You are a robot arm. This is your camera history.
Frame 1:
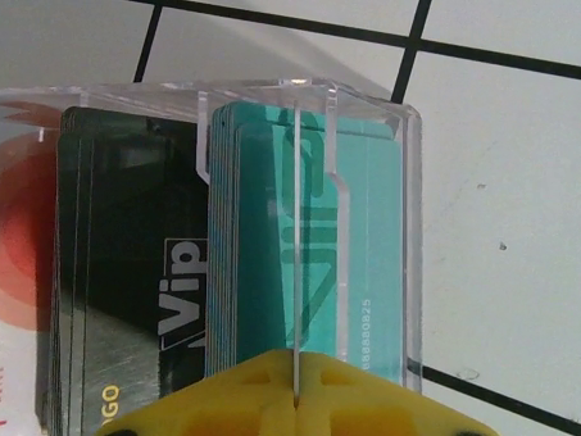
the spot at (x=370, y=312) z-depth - 143 mm
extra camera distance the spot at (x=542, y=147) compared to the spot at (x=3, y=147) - 26 mm
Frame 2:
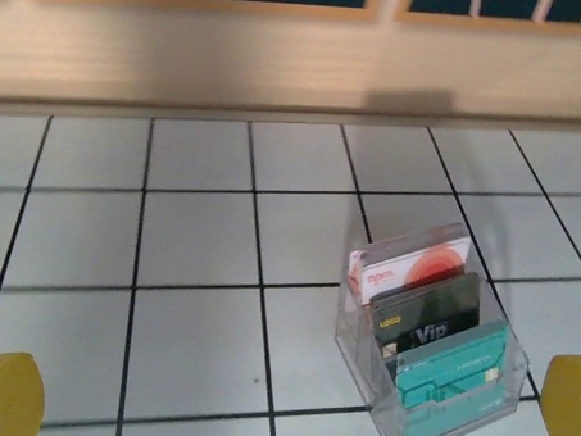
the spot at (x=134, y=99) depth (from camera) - 538 mm
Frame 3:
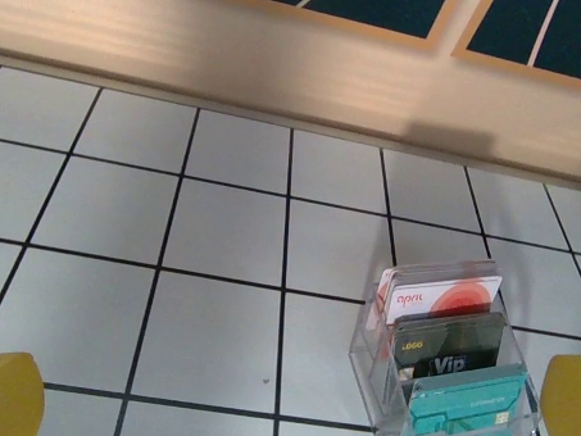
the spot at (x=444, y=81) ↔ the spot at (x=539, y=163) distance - 178 mm
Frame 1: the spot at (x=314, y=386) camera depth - 79 mm
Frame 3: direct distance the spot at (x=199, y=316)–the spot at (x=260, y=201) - 128 mm
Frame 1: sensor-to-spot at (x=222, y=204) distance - 125 mm
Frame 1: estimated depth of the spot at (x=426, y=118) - 161 mm
